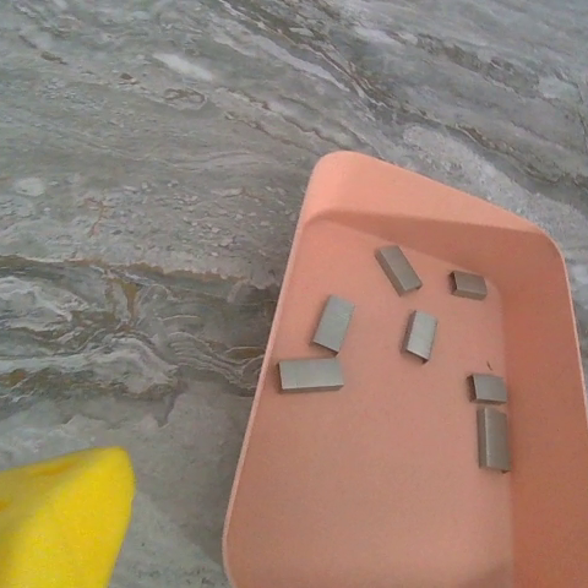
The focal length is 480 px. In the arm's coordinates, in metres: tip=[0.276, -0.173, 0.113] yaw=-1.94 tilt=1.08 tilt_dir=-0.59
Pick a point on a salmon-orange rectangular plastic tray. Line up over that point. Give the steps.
Salmon-orange rectangular plastic tray: pixel (361, 490)
Where the gripper would land: (259, 535)
Offset right in the image ≈ 0.039 m
Offset up in the image ≈ 0.018 m
Image right, in the arm's axes = (cos(yaw), sin(yaw)) = (cos(-1.94), sin(-1.94)) = (-0.361, -0.933)
Image up, in the arm's axes = (-sin(yaw), cos(yaw)) = (0.933, -0.361)
Move = offset right × image right + offset up × image up = 0.039 × (-0.361, -0.933) + 0.018 × (0.933, -0.361) = (0.003, -0.043) m
Goal = tip + move = (0.276, -0.173) + (0.003, -0.043) = (0.279, -0.216) m
Length of the move = √(0.003² + (-0.043)²) = 0.043 m
Already lined up (within 0.02 m)? 0.043 ≥ 0.02, so no
